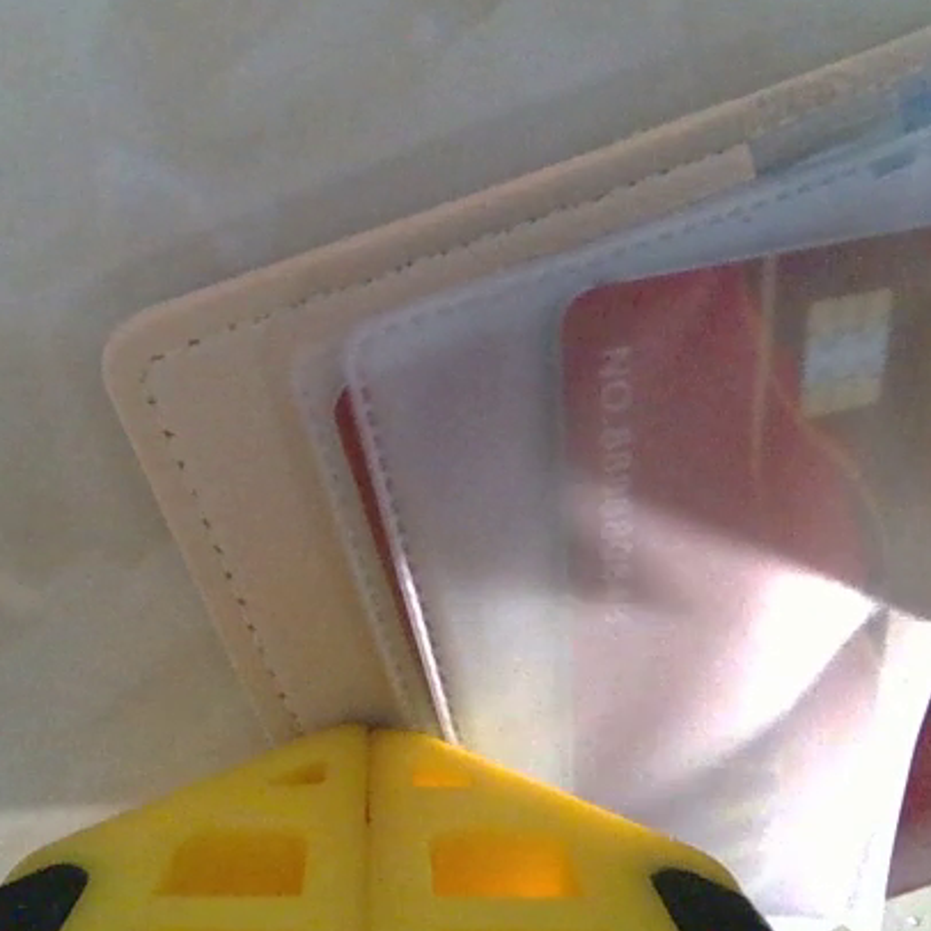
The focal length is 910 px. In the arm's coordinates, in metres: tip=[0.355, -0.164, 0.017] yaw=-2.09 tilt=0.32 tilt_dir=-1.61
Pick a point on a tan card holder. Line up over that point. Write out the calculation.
Tan card holder: pixel (216, 484)
Spot straight below the gripper: (360, 756)
Offset right in the picture ≈ -0.014 m
Offset up in the picture ≈ 0.033 m
Picture right, in the arm's axes = (cos(yaw), sin(yaw)) = (cos(-2.09), sin(-2.09)) = (-0.496, -0.868)
Picture up, in the arm's axes = (-sin(yaw), cos(yaw)) = (0.868, -0.496)
Move = offset right · picture right + offset up · picture up = -0.014 · (-0.496, -0.868) + 0.033 · (0.868, -0.496) = (0.036, -0.004) m
New position = tip + move = (0.355, -0.164) + (0.036, -0.004) = (0.391, -0.168) m
Distance to move = √(0.036² + (-0.004)²) = 0.036 m
Lined up before the move (within 0.02 m)? 0.036 ≥ 0.02, so no
